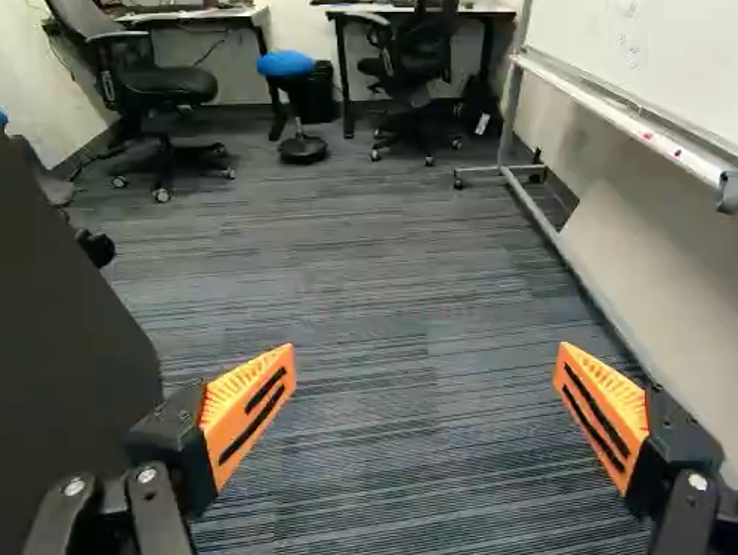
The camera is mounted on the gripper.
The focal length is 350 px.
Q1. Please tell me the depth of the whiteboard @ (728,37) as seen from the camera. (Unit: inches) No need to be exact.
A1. 24 inches

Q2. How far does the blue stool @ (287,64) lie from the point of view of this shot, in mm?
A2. 1939 millimetres

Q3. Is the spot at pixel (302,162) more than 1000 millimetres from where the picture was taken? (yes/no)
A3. yes

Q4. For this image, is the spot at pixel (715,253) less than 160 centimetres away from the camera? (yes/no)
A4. yes

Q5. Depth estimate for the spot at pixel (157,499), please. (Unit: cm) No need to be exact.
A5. 11 centimetres

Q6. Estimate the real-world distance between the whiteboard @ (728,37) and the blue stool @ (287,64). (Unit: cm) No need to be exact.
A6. 189 centimetres

